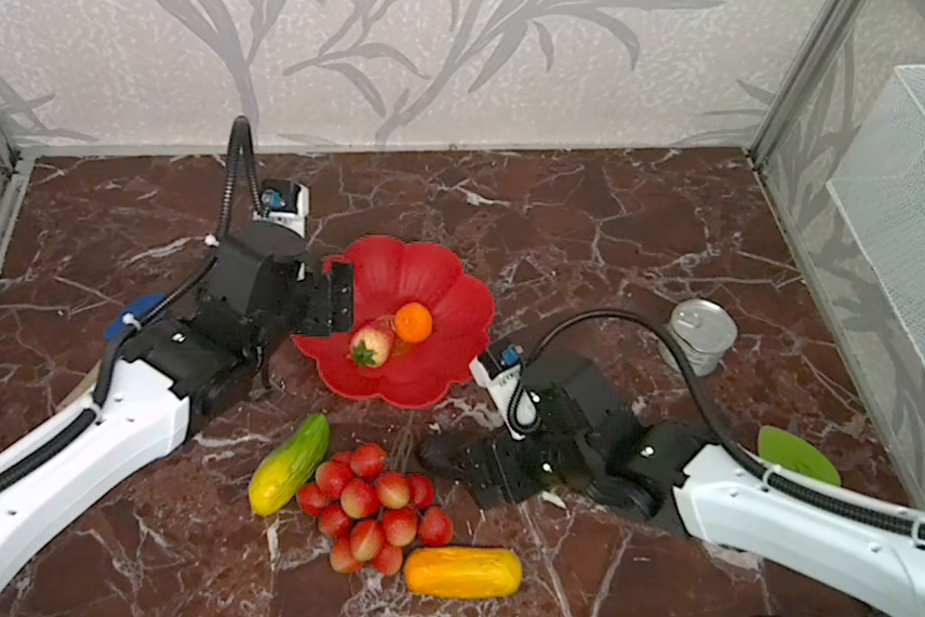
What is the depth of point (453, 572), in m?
0.805
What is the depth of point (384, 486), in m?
0.816
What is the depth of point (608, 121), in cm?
125.2
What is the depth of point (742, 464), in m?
0.581
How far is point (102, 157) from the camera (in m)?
1.237
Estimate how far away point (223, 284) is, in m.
0.615
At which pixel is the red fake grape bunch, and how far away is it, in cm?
(365, 514), 82.7 cm
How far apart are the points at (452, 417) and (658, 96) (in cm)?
61.1
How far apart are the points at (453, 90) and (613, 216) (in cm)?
30.1
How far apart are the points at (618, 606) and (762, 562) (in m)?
0.170
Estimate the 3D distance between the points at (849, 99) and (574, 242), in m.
0.419
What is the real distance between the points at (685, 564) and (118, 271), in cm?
77.9
